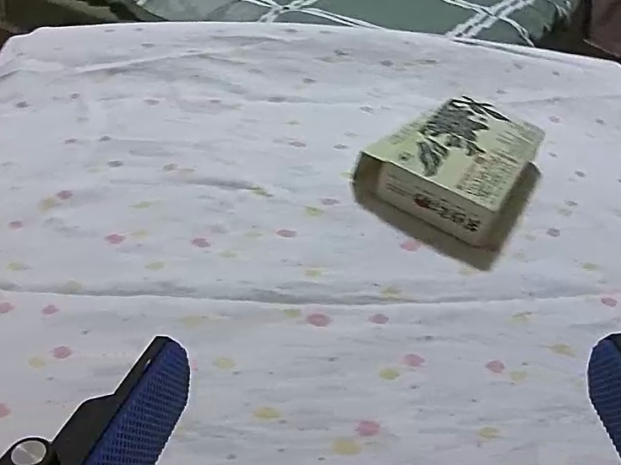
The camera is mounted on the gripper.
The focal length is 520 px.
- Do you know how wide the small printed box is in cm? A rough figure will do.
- 8 centimeters.
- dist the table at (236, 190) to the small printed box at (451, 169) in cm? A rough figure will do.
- 13 centimeters.
